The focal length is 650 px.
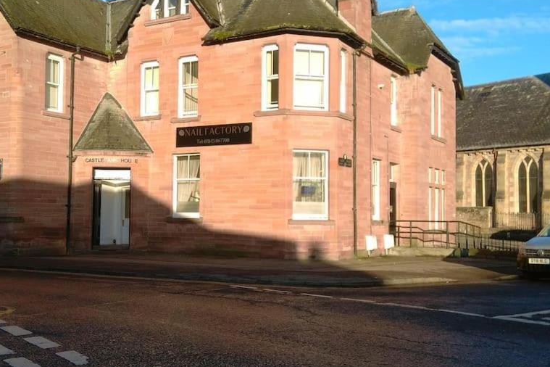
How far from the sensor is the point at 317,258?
21759 millimetres

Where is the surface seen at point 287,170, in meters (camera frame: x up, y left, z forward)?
(0.45, -0.40, 21.74)

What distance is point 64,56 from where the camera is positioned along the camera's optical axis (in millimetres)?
24112

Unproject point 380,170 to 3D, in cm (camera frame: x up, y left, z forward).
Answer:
(51, -420, 2648)

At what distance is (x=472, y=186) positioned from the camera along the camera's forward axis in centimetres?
5332

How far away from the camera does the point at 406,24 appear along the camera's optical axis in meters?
30.7

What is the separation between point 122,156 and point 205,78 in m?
4.25

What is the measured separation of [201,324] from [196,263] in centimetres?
1046

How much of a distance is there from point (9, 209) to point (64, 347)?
15867mm

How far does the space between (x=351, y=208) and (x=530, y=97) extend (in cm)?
3514

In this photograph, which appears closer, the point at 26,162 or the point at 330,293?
the point at 330,293

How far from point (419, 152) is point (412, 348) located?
70.9 feet

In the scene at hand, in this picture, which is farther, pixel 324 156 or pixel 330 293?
pixel 324 156

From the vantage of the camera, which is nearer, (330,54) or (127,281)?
(127,281)

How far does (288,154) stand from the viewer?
2170 centimetres

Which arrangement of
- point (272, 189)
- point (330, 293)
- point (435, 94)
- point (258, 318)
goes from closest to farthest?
point (258, 318), point (330, 293), point (272, 189), point (435, 94)

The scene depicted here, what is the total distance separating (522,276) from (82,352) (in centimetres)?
1408

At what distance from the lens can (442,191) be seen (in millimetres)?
32565

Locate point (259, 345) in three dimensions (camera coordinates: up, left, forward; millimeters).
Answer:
(-1956, 195, 7937)

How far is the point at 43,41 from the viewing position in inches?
907

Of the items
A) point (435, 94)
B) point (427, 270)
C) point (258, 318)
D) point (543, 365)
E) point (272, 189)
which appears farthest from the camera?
point (435, 94)

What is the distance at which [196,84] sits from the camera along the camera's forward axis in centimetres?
2398

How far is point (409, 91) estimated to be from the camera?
28782 millimetres
